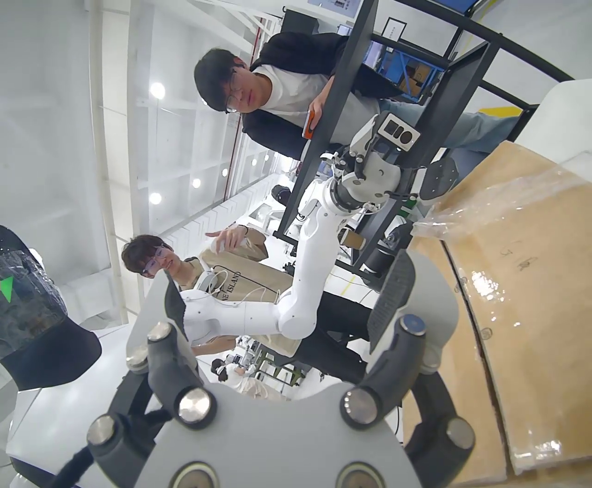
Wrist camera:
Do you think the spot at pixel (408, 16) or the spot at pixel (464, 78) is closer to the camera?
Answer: The spot at pixel (464, 78).
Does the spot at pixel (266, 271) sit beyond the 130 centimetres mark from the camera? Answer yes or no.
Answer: No.
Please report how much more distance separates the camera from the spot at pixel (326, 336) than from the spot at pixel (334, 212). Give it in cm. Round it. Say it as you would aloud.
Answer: Fifty-six centimetres.
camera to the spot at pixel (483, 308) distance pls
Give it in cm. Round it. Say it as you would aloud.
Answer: Seventeen centimetres.
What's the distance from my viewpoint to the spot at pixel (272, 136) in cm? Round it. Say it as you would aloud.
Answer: Ninety centimetres.
